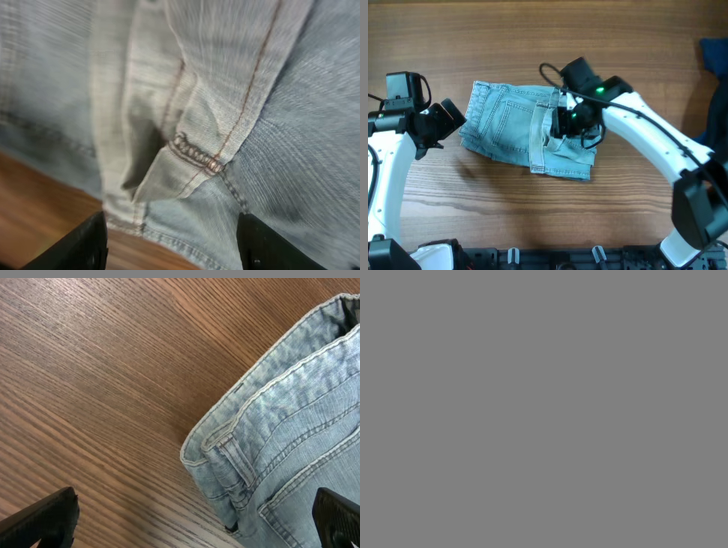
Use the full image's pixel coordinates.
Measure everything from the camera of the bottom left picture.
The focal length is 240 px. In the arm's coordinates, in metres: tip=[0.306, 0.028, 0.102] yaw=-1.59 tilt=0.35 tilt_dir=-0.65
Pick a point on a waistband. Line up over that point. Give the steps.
Waistband: at (286, 367)
Spot straight below the gripper: (167, 428)
Gap right in the picture: about 0.098 m
Gap up in the picture: about 0.053 m
Picture right, in the arm's axes = (cos(yaw), sin(yaw)) = (cos(-1.59), sin(-1.59)) = (-0.019, -1.000)
Picture up, in the arm's axes = (-sin(yaw), cos(yaw)) = (1.000, -0.019)
Move = gap right * picture right + gap up * picture up = 0.098 * (-0.019, -1.000) + 0.053 * (1.000, -0.019) = (0.051, -0.099) m
New position = tip + move = (0.306, 0.028) + (0.051, -0.099) = (0.357, -0.071) m
Distance to move = sqrt(0.051^2 + (-0.099)^2) = 0.111 m
Lined up already (within 0.02 m)? 0.111 >= 0.02, so no
